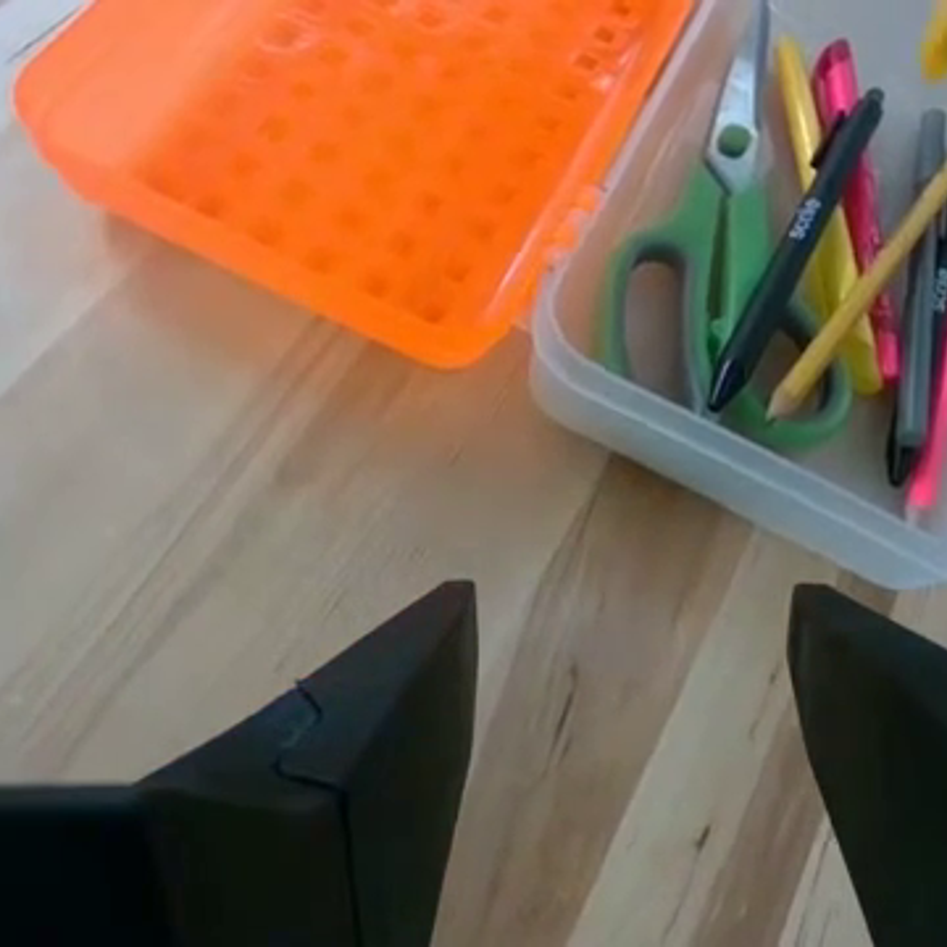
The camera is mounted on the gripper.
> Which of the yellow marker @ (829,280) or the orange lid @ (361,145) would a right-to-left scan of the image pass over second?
the orange lid
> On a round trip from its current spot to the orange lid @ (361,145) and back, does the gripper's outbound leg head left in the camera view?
yes
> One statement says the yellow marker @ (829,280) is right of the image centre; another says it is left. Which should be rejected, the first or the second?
the second
